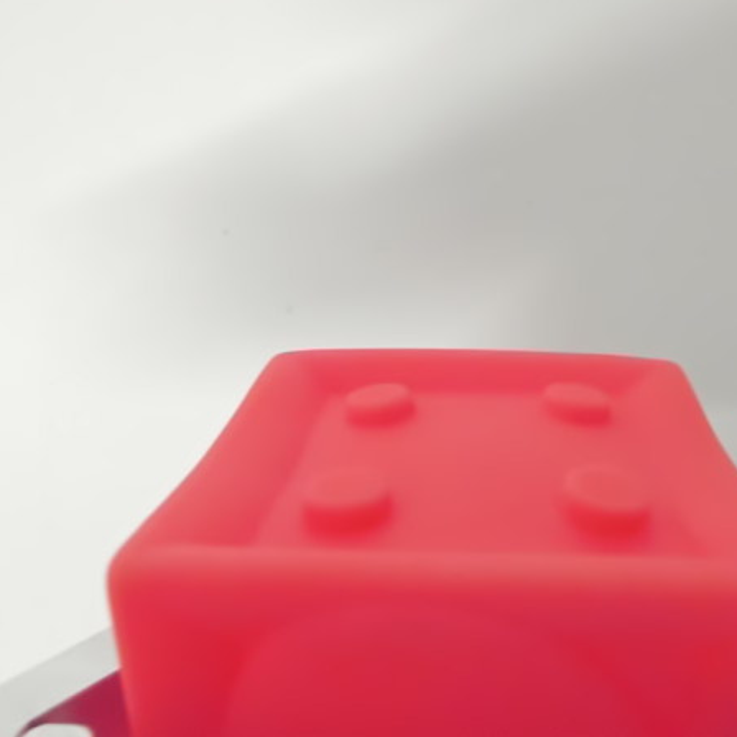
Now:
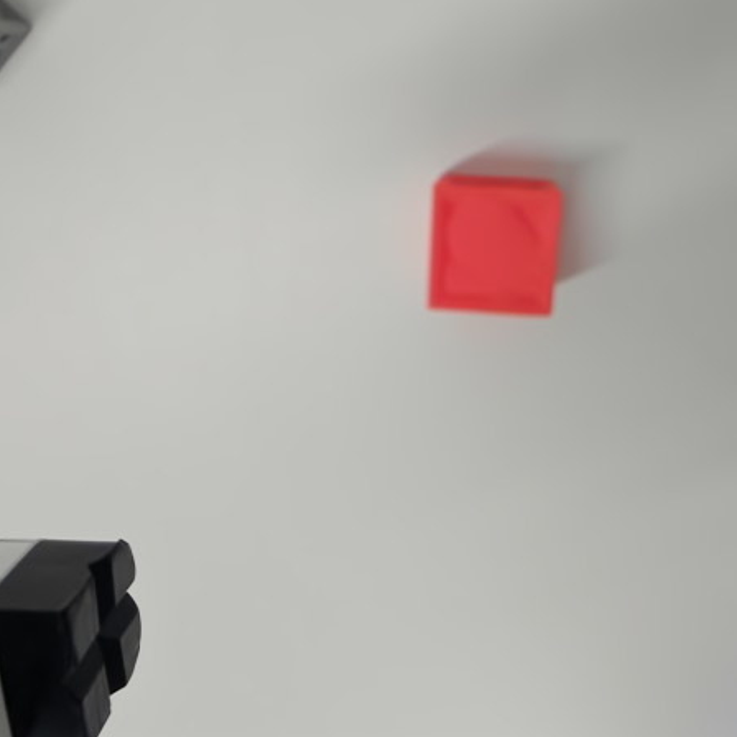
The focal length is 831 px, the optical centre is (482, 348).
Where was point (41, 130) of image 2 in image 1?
out of view
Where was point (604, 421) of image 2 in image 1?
out of view
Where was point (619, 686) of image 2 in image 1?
out of view
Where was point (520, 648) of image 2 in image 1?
out of view
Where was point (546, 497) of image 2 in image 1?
out of view
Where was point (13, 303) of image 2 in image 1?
out of view
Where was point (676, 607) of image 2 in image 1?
out of view
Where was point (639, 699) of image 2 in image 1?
out of view
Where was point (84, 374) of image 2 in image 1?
out of view
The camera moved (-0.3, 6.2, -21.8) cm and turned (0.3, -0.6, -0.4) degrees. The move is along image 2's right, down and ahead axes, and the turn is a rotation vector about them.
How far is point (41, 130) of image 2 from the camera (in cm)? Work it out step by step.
Match in image 1: out of view, so can't triangulate
Estimated depth ≈ 38.6 cm
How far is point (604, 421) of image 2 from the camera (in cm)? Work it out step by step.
Match in image 1: out of view, so can't triangulate
Estimated depth ≈ 42.5 cm
